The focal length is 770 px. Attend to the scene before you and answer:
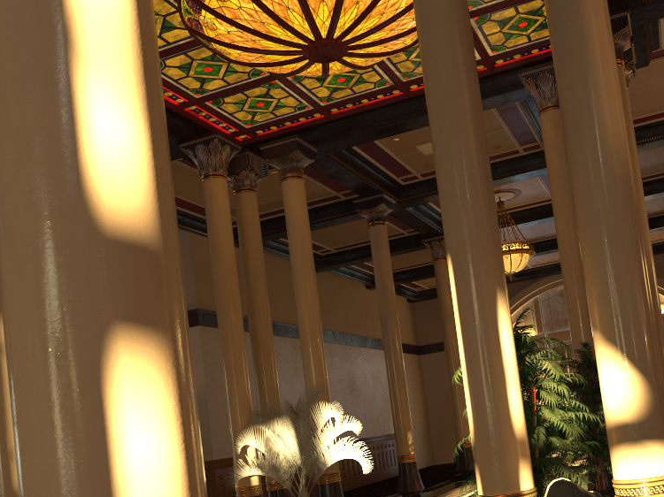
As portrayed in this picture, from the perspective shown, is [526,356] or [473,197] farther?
[526,356]

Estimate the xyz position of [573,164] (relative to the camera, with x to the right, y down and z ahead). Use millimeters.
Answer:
(1424, -505, 4594)

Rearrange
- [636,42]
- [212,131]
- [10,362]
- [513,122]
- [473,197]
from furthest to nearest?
[513,122] > [212,131] > [636,42] > [473,197] > [10,362]

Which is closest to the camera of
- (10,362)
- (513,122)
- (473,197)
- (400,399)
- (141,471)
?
(141,471)

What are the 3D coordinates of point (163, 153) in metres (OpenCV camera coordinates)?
(-0.35, -0.19, 1.71)

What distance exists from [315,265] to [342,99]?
9.19 meters

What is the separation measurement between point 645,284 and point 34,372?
12.2 ft

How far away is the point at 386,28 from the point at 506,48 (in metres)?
2.45

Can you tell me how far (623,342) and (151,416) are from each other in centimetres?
339

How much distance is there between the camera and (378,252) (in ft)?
48.8

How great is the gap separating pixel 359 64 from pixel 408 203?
6.48 metres

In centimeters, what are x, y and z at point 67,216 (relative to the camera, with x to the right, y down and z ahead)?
(-49, -5, 153)

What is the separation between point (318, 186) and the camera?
15.1 meters

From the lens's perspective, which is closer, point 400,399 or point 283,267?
point 400,399

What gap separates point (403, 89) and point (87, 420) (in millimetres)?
10287

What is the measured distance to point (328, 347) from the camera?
67.8ft

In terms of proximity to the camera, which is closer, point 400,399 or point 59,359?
point 59,359

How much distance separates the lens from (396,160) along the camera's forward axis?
561 inches

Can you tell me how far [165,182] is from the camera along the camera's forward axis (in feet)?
5.53

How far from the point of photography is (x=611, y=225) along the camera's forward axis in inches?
172

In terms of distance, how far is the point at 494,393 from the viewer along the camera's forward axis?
4487 mm

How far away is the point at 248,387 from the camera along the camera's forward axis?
10.9m

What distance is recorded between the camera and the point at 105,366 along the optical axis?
4.82ft
